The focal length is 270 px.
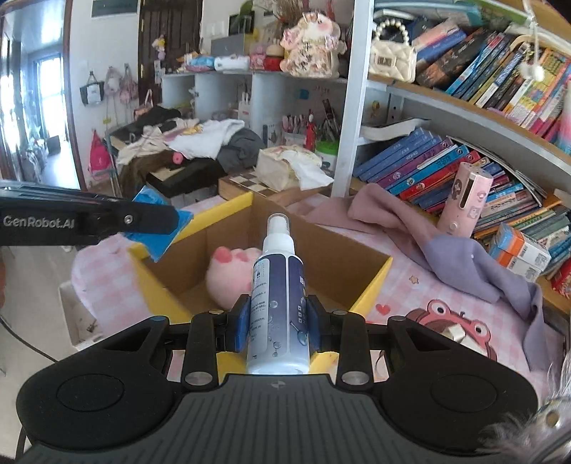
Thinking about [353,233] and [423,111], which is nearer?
[353,233]

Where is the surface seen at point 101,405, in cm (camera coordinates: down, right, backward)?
(3.7, -3.9, -4.0)

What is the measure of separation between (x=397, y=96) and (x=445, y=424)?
0.869m

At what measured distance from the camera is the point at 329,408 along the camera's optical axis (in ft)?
0.155

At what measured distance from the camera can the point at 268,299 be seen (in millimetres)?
125

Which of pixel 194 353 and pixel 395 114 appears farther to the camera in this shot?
pixel 395 114

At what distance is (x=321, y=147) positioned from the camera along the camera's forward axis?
2.456ft

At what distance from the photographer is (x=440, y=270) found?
0.425m

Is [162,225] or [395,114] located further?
[395,114]

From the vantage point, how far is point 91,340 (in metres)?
0.855

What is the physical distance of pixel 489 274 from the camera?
0.392 metres

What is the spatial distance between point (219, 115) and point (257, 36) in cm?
41.8

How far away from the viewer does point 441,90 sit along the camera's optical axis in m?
0.450

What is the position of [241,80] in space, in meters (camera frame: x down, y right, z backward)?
(-0.766, -0.173, -1.125)

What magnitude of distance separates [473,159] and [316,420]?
63.4 centimetres

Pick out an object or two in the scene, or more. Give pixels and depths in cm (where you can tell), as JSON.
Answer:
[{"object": "pink tumbler", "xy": [464, 200], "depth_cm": 43.3}, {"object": "pink plush toy", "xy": [232, 275], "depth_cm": 33.4}, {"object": "blue bag", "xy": [157, 244], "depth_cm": 16.5}, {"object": "cartoon mat", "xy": [450, 325]}]

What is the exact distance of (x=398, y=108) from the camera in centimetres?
69.8

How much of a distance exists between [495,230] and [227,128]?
2.539ft
